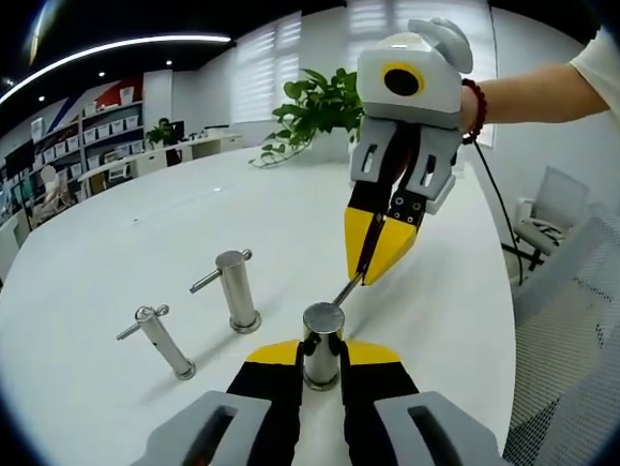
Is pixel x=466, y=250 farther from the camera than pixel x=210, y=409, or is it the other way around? pixel x=466, y=250
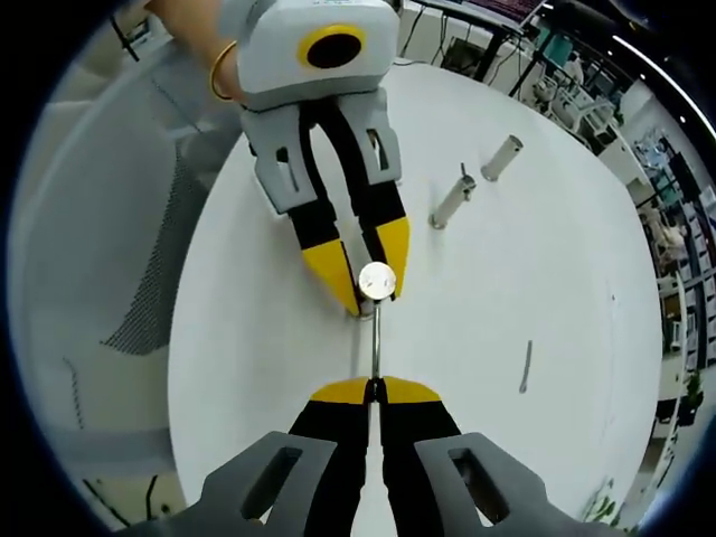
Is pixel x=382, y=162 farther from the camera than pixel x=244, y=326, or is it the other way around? pixel x=244, y=326
